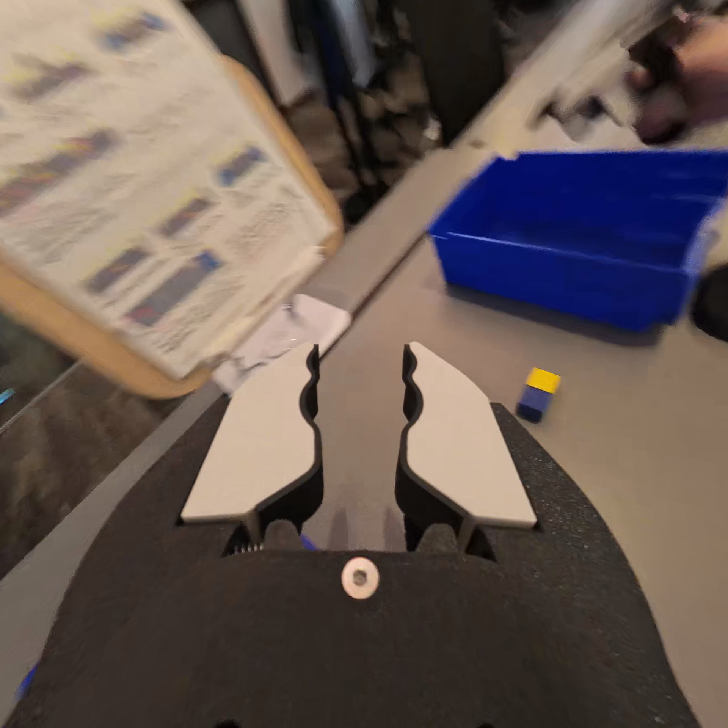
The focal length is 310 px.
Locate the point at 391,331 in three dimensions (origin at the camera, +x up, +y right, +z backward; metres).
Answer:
(0.050, 0.043, -0.479)

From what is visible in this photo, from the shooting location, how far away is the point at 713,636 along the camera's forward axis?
8.69 inches

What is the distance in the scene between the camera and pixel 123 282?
0.975 feet

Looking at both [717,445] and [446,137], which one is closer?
[717,445]

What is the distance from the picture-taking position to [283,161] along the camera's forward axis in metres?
0.378

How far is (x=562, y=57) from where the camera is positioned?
0.955 metres

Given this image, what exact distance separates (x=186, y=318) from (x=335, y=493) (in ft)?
0.850

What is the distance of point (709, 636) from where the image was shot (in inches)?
8.71

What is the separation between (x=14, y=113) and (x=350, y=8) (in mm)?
845

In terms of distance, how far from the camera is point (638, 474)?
28.7cm

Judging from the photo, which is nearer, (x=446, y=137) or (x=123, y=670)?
(x=123, y=670)

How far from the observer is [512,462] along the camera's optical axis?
0.075 metres

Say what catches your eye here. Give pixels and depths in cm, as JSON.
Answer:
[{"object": "grey table", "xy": [590, 453], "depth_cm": 30.8}]

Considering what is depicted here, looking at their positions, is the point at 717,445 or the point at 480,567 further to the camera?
the point at 717,445

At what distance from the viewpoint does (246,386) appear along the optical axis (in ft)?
0.321

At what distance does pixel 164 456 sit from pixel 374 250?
60.2 centimetres

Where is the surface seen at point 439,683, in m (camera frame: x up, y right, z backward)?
(-0.041, 0.010, -0.039)

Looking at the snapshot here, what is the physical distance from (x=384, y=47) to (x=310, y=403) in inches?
126.42
